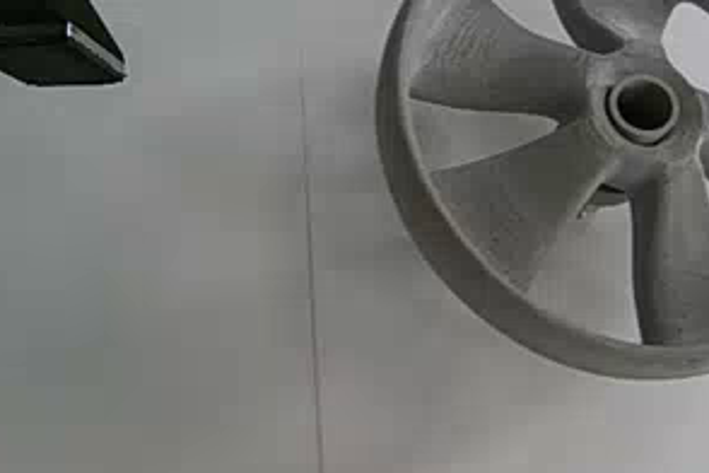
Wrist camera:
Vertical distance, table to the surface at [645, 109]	10 centimeters.
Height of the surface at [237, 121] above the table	0 centimeters.
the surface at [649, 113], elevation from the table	11 centimeters.
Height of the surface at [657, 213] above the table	9 centimeters.
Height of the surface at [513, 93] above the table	10 centimeters.
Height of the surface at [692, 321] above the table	8 centimeters.
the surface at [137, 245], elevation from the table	0 centimeters.
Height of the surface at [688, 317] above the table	8 centimeters.
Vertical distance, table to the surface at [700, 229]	9 centimeters.
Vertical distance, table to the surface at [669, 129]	11 centimeters.
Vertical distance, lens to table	36 centimeters.
